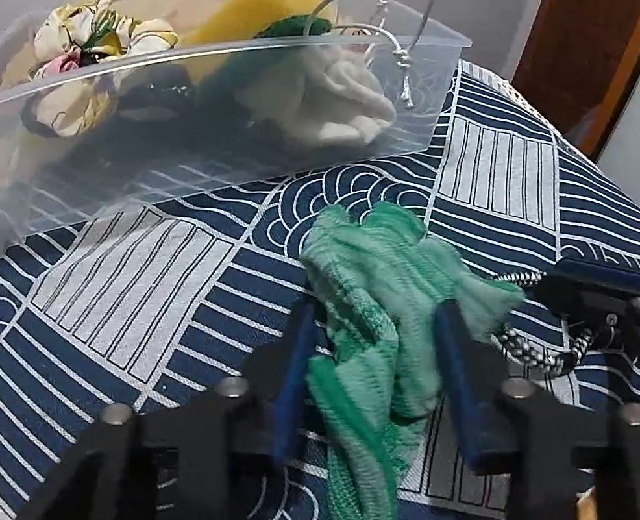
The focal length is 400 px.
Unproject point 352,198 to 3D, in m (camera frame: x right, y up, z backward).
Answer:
(0.015, 0.029, -0.189)

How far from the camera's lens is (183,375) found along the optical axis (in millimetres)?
127

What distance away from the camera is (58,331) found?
131 mm

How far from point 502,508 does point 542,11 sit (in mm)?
2399

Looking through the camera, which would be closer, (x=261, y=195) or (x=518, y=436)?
(x=518, y=436)

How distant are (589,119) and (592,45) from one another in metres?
0.423

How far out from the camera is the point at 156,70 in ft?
0.414

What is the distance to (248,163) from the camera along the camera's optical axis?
0.181 metres

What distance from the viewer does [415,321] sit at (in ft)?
0.369

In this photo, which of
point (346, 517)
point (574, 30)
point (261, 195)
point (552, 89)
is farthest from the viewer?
point (552, 89)

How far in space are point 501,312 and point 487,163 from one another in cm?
12.4

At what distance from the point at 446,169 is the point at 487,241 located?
0.175ft

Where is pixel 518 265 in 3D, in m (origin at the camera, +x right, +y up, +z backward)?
(0.093, -0.004, -0.171)

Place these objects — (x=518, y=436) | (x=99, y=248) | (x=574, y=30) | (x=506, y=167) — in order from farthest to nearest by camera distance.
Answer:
1. (x=574, y=30)
2. (x=506, y=167)
3. (x=99, y=248)
4. (x=518, y=436)

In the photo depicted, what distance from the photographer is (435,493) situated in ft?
0.333

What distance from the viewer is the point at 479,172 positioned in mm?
212

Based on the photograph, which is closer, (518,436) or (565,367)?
(518,436)

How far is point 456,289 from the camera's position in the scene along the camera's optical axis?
4.98 inches

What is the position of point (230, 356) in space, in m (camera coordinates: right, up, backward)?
(-0.031, -0.034, -0.133)

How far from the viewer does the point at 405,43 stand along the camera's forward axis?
156 mm

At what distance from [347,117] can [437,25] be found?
79mm

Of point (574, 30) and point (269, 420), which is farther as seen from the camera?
point (574, 30)

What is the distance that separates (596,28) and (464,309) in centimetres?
212.3
